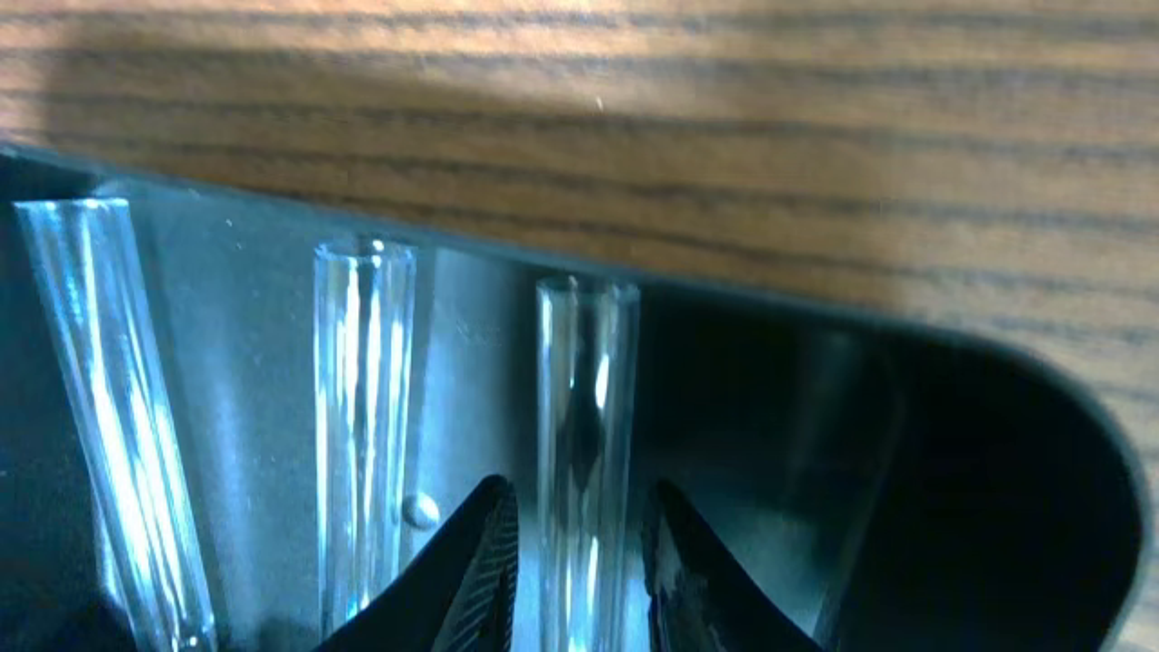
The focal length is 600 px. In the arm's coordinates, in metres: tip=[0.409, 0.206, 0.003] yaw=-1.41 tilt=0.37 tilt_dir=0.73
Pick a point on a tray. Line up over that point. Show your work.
Tray: pixel (236, 288)
Where the gripper would land: (596, 474)
Offset right in the image ≈ -0.077 m
Offset up in the image ≈ 0.033 m
Image right, in the arm's axes = (cos(yaw), sin(yaw)) = (cos(-1.41), sin(-1.41)) = (0.160, -0.987)
Image up, in the arm's axes = (-sin(yaw), cos(yaw)) = (0.987, 0.160)
Move = offset right × image right + offset up × image up = -0.077 × (0.160, -0.987) + 0.033 × (0.987, 0.160) = (0.020, 0.081) m
New position = tip + move = (0.409, 0.206) + (0.020, 0.081) = (0.429, 0.287) m
Length of the move = √(0.020² + 0.081²) = 0.083 m
Lined up already (within 0.02 m)? 0.083 ≥ 0.02, so no
